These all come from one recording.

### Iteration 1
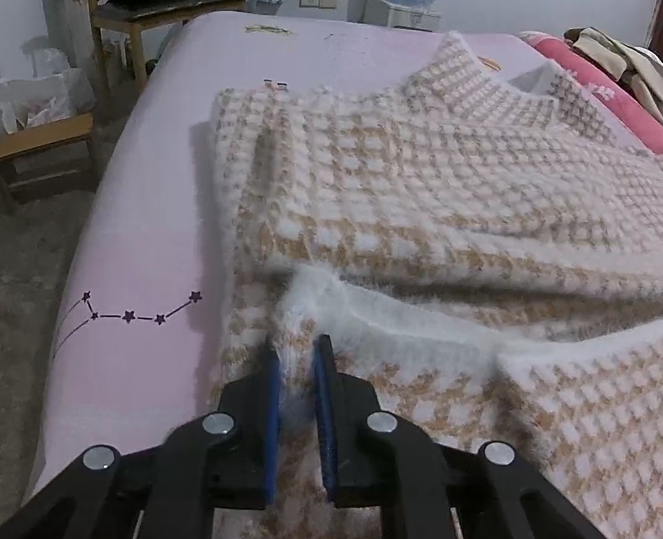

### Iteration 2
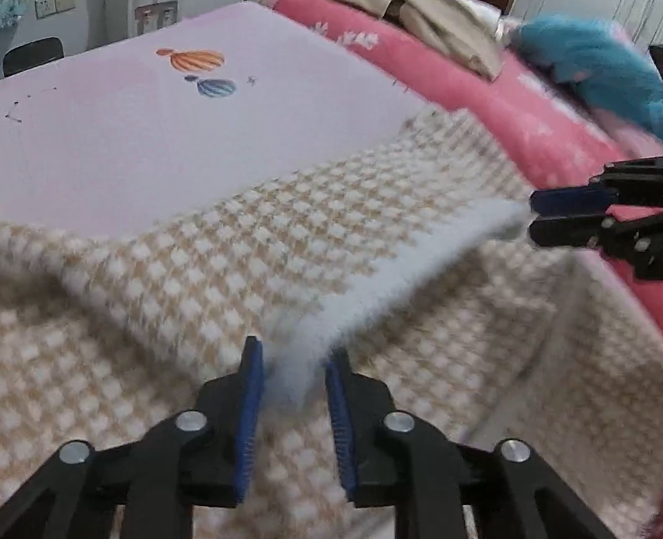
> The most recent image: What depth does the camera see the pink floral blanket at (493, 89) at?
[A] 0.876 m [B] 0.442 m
B
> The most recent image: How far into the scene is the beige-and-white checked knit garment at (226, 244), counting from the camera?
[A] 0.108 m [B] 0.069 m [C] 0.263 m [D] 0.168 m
D
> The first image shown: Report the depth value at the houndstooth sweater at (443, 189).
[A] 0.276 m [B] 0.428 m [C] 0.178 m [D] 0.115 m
C
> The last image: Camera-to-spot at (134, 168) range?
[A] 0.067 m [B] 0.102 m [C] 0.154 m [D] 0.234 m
D
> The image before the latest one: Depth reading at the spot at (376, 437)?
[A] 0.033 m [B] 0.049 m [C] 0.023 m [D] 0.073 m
D
